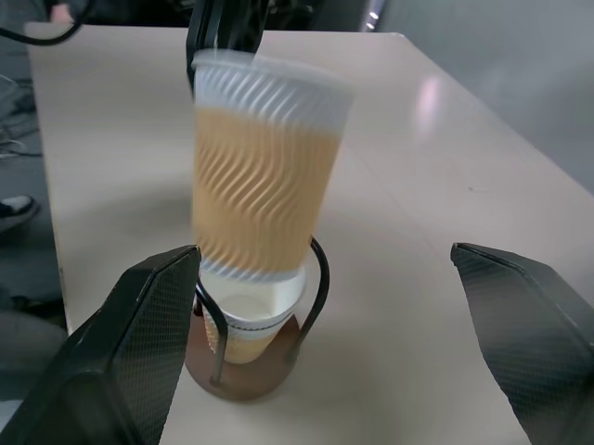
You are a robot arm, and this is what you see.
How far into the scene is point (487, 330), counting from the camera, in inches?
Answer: 3.3 in.
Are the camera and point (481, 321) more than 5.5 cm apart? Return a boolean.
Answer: True
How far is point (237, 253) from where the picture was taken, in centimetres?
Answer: 17.2 cm.
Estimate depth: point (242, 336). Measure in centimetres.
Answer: 22.8 cm.
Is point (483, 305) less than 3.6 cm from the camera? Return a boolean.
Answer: False
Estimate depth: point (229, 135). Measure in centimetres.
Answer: 14.9 cm.
